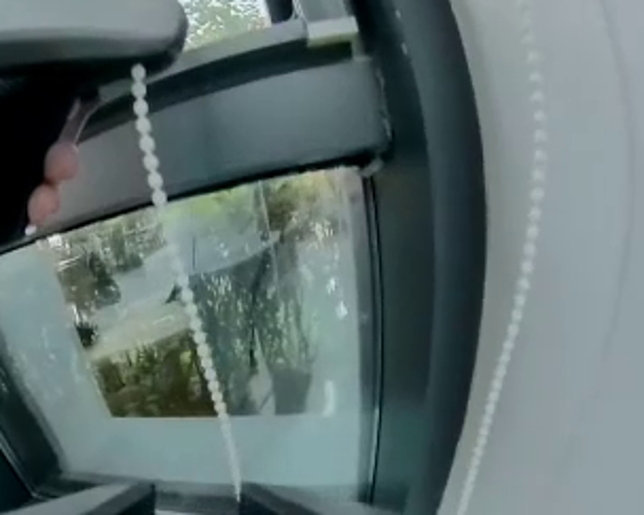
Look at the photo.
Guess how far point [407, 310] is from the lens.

approximately 268 mm

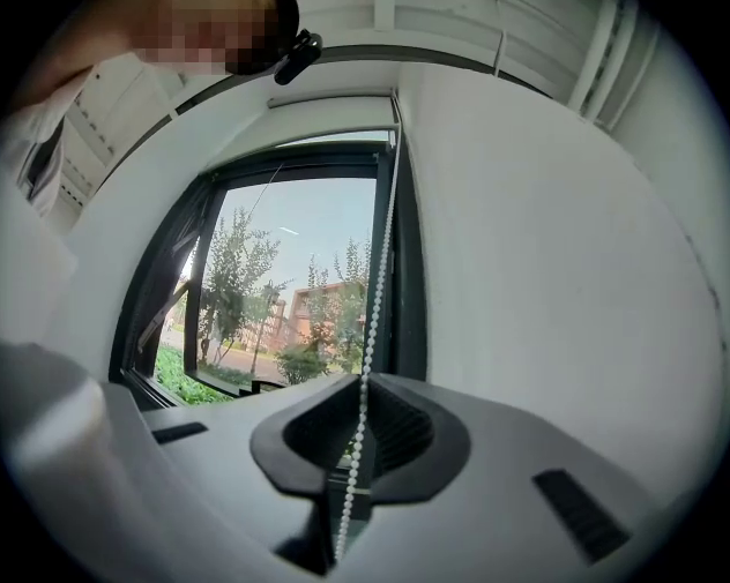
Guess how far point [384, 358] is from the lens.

approximately 239 mm

